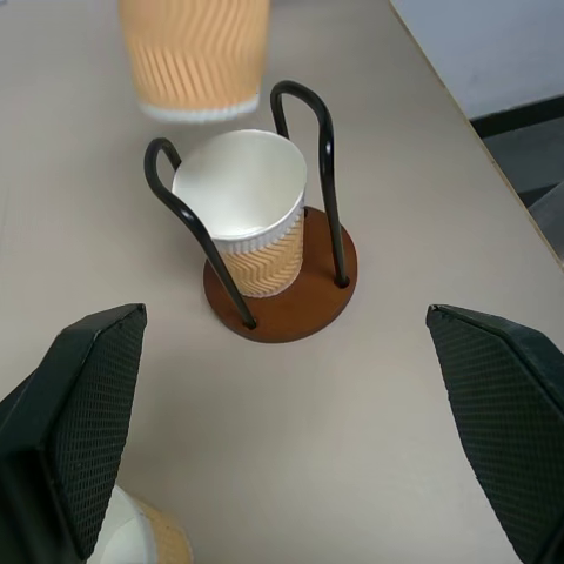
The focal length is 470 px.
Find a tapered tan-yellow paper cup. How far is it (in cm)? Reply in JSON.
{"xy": [196, 52], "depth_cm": 16.9}
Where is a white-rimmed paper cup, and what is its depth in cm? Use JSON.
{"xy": [243, 179], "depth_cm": 24.8}
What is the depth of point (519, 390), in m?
0.071
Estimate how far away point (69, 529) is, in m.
0.067
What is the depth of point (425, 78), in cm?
36.8
